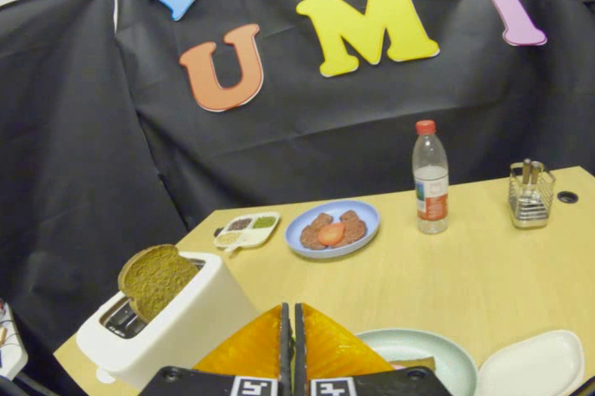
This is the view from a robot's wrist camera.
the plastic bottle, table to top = 22.7 cm.
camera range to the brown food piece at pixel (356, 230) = 54.0 cm.
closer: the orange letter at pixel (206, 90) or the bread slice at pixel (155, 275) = The bread slice.
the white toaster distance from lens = 24.7 cm.
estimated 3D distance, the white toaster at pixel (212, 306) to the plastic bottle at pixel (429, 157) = 41.5 cm.
